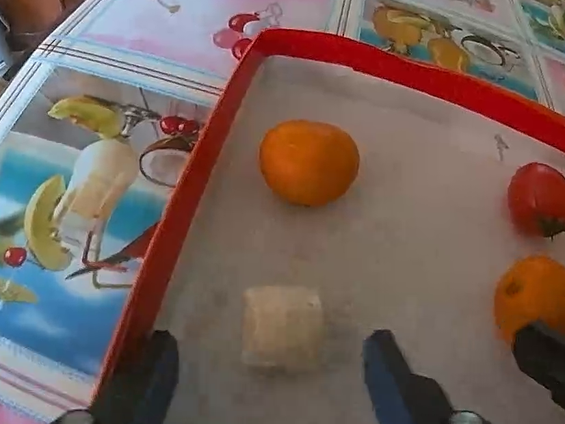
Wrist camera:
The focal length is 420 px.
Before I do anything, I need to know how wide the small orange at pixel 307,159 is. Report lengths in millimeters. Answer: 36
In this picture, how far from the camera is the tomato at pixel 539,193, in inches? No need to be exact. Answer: 6
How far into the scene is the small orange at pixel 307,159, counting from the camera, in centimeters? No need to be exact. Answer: 14
